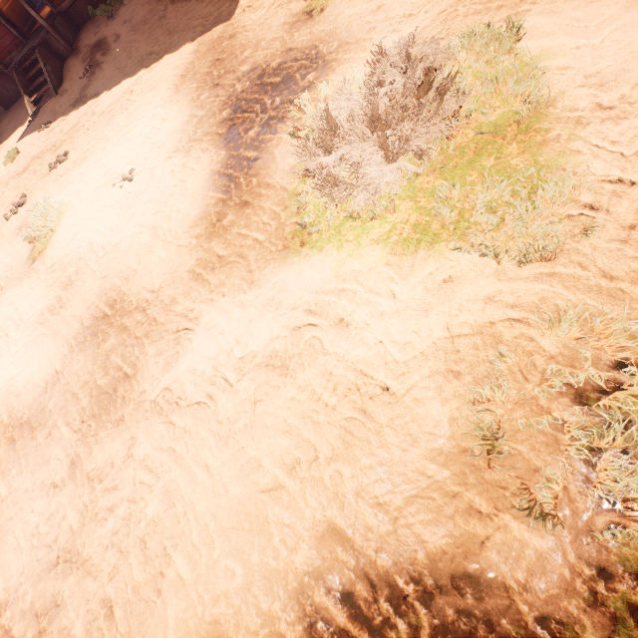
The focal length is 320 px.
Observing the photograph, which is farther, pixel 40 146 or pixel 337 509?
pixel 40 146

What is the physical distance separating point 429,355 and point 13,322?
6.27 meters

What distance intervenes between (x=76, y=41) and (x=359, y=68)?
12864mm

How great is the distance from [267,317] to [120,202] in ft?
12.5

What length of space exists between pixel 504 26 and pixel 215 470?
15.4ft

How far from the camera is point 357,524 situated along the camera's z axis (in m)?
1.93

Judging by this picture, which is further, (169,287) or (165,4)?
(165,4)

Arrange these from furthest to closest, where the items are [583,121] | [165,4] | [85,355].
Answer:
[165,4] > [85,355] > [583,121]

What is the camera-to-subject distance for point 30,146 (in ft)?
29.2

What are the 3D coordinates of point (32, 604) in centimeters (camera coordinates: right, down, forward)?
(-247, 246, 275)

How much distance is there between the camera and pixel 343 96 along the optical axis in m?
2.99

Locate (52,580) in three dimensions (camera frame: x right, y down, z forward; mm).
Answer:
(-2310, 2267, 2764)

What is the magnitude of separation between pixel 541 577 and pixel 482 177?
8.22 ft

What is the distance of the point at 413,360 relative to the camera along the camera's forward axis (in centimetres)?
215

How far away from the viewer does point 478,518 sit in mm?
1693

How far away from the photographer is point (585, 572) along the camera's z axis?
1.46m

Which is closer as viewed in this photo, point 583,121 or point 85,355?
point 583,121

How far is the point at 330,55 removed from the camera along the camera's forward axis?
4.00 meters

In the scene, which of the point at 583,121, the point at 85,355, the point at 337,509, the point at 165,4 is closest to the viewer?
the point at 337,509

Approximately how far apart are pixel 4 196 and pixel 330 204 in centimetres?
955

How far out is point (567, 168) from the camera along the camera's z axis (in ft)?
7.19

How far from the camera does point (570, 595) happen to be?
4.77 ft

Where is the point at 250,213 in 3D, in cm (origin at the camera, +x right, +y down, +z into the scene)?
(-73, -112, 341)
